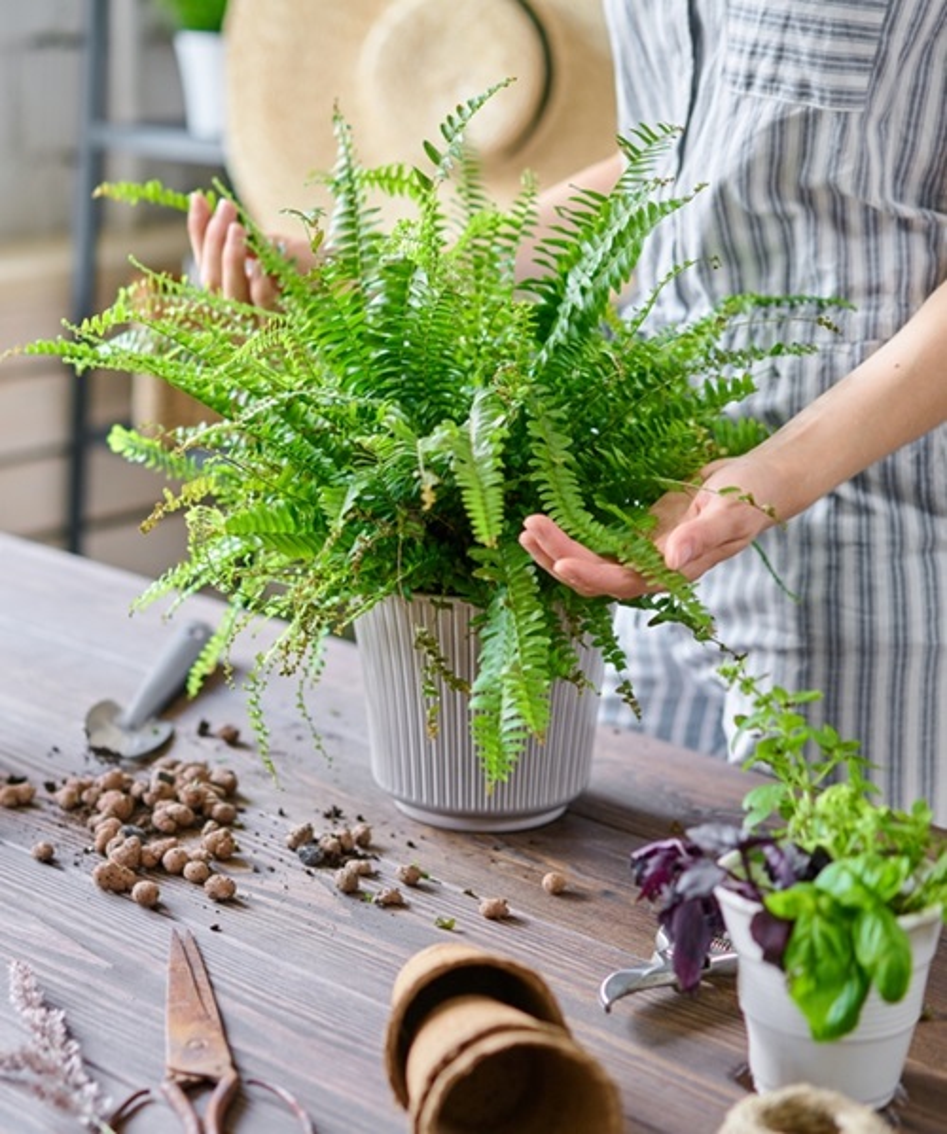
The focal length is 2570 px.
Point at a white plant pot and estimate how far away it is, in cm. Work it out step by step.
Position in the image: (451, 752)
Endpoints: (357, 637), (563, 811)
Span in pixels = √((563 - 357)² + (811 - 637)²) = 270 px
Actual span ≈ 18.2 cm
Depth = focal length · actual span / span in pixels = 2570 · 18.2 / 270 = 173.2 cm
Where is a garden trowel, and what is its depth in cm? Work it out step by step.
Position in the image: (146, 701)
Endpoints: (105, 754), (207, 625)
Span in pixels = √((207 - 105)² + (754 - 625)²) = 164 px
Actual span ≈ 12.3 cm
Depth = focal length · actual span / span in pixels = 2570 · 12.3 / 164 = 192.8 cm
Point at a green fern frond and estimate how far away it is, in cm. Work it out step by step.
Position in the image: (510, 663)
Endpoints: (506, 779), (514, 544)
Span in pixels = √((514 - 506)² + (779 - 544)²) = 235 px
Actual span ≈ 14.4 cm
Depth = focal length · actual span / span in pixels = 2570 · 14.4 / 235 = 157.5 cm
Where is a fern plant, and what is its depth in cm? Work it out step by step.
Position in the image: (432, 417)
Endpoints: (114, 445), (807, 349)
Span in pixels = √((807 - 114)² + (445 - 349)²) = 700 px
Actual span ≈ 45.1 cm
Depth = focal length · actual span / span in pixels = 2570 · 45.1 / 700 = 165.6 cm
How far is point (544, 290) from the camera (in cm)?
168.9
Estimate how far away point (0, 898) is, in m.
1.643
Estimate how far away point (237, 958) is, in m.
1.574
